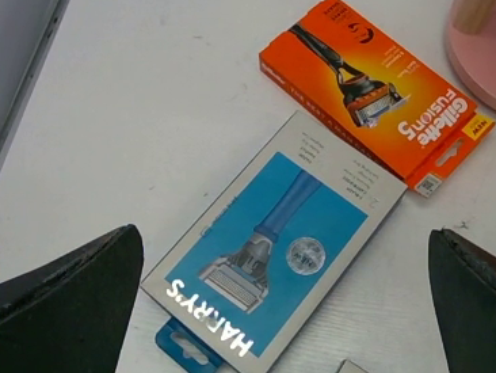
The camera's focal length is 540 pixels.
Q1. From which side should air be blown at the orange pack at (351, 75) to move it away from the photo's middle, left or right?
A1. left

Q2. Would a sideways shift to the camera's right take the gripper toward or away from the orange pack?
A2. toward

